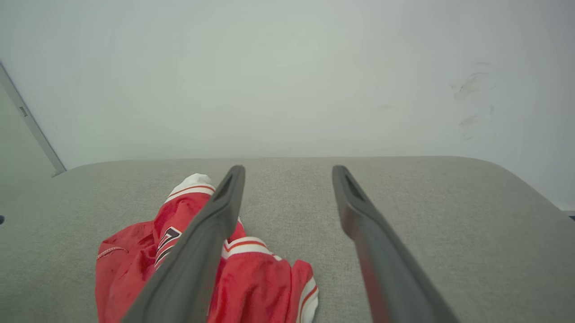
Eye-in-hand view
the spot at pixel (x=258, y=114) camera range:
25.3 in.
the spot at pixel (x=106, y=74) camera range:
25.8 in.
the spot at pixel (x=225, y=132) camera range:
27.0 in.
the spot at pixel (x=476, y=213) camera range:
12.1 in.
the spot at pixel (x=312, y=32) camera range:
20.7 in.
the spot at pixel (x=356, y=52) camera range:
20.9 in.
